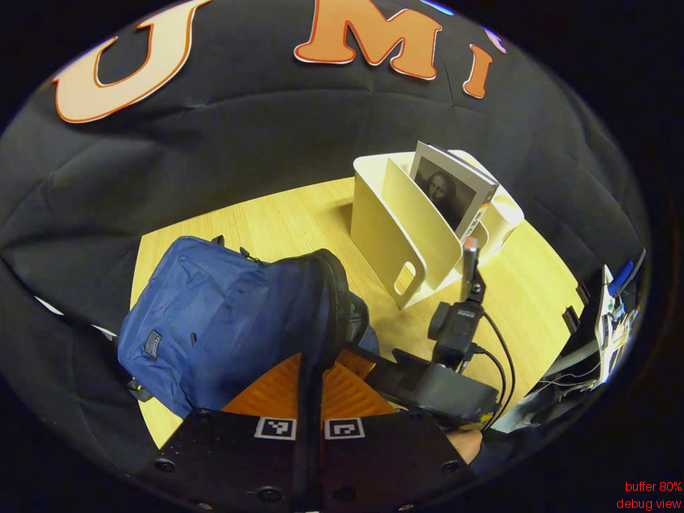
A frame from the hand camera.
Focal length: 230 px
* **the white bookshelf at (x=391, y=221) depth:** 13.1 inches
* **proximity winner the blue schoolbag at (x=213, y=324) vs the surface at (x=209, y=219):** The blue schoolbag at (x=213, y=324)
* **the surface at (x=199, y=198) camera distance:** 18.3 inches
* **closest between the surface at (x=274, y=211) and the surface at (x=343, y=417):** The surface at (x=343, y=417)
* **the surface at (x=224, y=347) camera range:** 9.5 inches
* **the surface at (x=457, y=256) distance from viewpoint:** 13.4 inches
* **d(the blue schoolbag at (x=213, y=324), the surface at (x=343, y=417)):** 10.7 inches
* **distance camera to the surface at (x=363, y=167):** 16.1 inches
